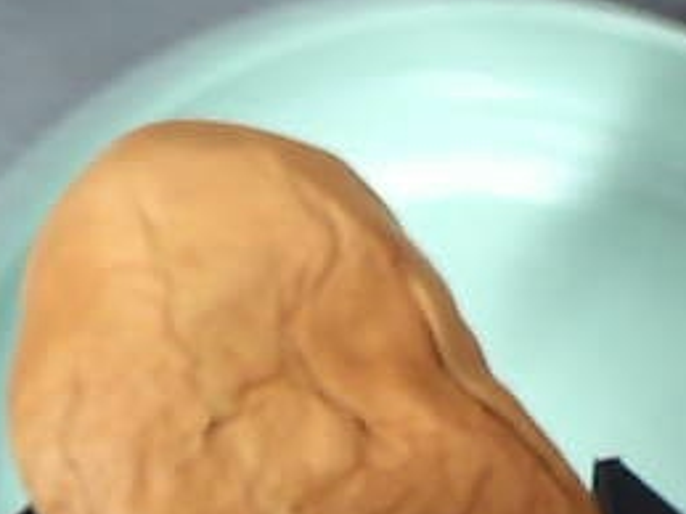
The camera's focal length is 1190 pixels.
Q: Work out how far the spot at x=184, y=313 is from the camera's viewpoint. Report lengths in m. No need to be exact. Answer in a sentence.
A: The spot at x=184, y=313 has a depth from the camera of 0.10 m.
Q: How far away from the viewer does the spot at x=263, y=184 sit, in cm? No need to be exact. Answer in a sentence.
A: The estimated depth of the spot at x=263, y=184 from the camera is 10 cm.
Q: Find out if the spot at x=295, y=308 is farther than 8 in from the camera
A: no
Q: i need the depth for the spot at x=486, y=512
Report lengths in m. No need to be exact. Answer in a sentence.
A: In this image, the depth of the spot at x=486, y=512 is roughly 0.10 m.
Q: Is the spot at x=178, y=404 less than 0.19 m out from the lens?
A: yes
